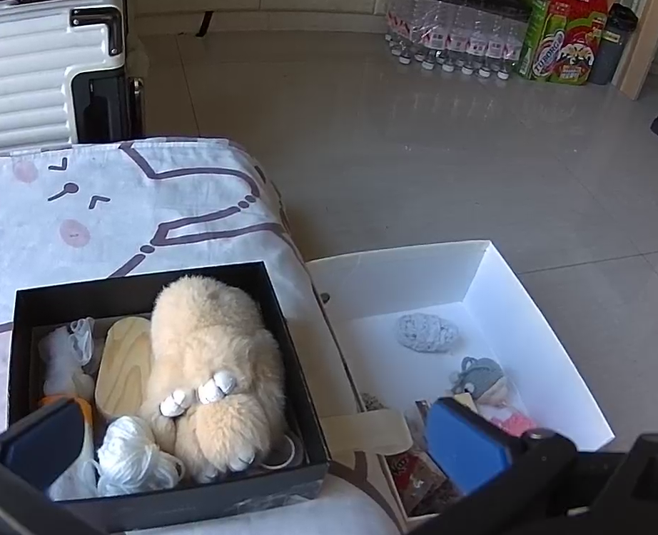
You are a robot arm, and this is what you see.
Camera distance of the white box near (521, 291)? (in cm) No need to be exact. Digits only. 62
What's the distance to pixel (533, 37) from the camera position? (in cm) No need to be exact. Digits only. 136
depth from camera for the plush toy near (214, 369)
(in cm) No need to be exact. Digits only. 33
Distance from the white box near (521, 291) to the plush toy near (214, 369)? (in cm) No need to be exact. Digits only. 42
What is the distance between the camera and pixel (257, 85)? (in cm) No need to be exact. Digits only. 115
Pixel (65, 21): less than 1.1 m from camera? yes
